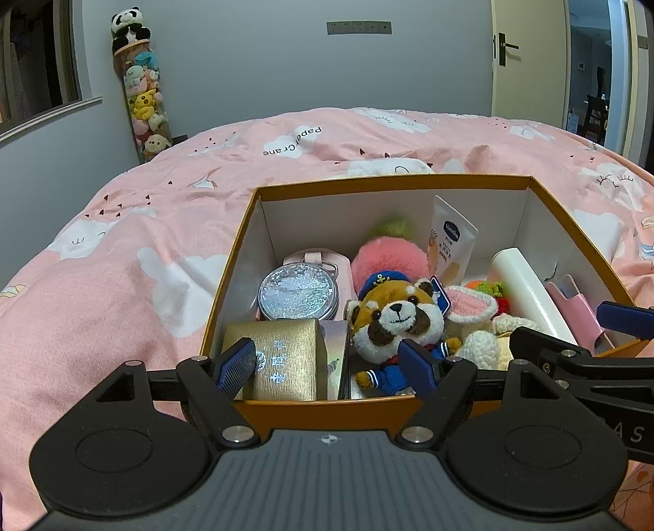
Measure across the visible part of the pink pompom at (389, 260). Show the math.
Actual size ~ 7.2 cm
Endpoints: (351, 268), (424, 253)
Size in pixels = sqrt((424 - 351)**2 + (268 - 253)**2) = 75 px
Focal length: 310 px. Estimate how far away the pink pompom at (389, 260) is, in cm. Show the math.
Depth = focal length * actual size / size in pixels = 310 * 7.2 / 75 = 29.8 cm
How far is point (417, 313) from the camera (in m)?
0.21
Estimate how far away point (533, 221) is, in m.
0.28
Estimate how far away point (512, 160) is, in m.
0.37
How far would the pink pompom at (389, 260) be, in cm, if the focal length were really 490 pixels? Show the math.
Depth = focal length * actual size / size in pixels = 490 * 7.2 / 75 = 47.0 cm
